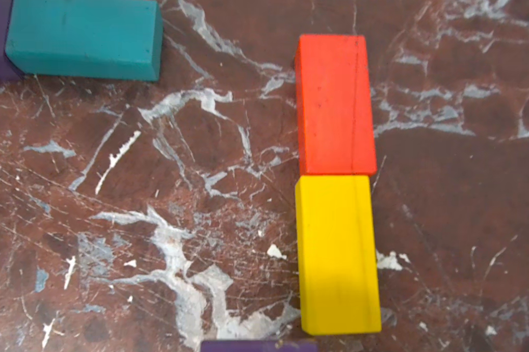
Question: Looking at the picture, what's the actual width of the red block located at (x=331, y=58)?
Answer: About 3.2 cm.

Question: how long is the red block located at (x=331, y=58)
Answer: About 5.9 cm.

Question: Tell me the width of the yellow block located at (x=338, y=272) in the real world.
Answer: About 3.1 cm.

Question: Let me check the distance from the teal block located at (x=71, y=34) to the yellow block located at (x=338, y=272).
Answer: About 14.4 cm.

